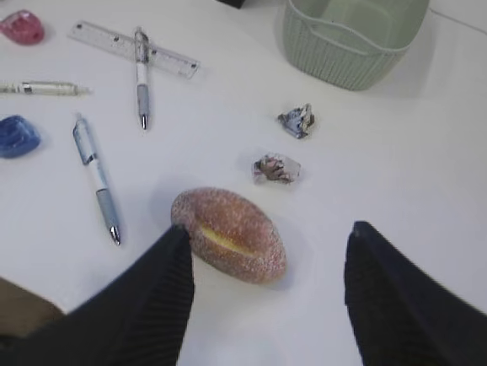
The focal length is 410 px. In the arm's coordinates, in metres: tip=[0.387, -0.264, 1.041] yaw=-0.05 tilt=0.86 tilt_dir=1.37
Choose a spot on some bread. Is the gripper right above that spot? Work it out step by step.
Bread: pixel (234, 237)
Where the gripper would land: (209, 300)
Gap right in the image ≈ 0.015 m
Gap up in the image ≈ 0.045 m
Image right, in the arm's axes = (cos(yaw), sin(yaw)) = (cos(-0.05), sin(-0.05)) = (0.999, -0.050)
Image up, in the arm's axes = (-sin(yaw), cos(yaw)) = (0.050, 0.999)
Move = gap right * image right + gap up * image up = 0.015 * (0.999, -0.050) + 0.045 * (0.050, 0.999) = (0.017, 0.044) m
Target = tip + move = (0.387, -0.264) + (0.017, 0.044) = (0.404, -0.220) m
Length of the move = sqrt(0.017^2 + 0.044^2) = 0.047 m
Lined up (within 0.02 m)? 0.047 >= 0.02, so no
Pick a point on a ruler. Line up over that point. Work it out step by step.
Ruler: pixel (115, 43)
Where the gripper would land: (209, 300)
Gap right in the image ≈ -0.121 m
Gap up in the image ≈ 0.287 m
Image right, in the arm's axes = (cos(yaw), sin(yaw)) = (cos(-0.05), sin(-0.05)) = (0.999, -0.050)
Image up, in the arm's axes = (-sin(yaw), cos(yaw)) = (0.050, 0.999)
Move = gap right * image right + gap up * image up = -0.121 * (0.999, -0.050) + 0.287 * (0.050, 0.999) = (-0.107, 0.293) m
Target = tip + move = (0.387, -0.264) + (-0.107, 0.293) = (0.280, 0.029) m
Length of the move = sqrt((-0.107)^2 + 0.293^2) = 0.312 m
Lined up before moving (within 0.02 m)? 0.312 >= 0.02, so no
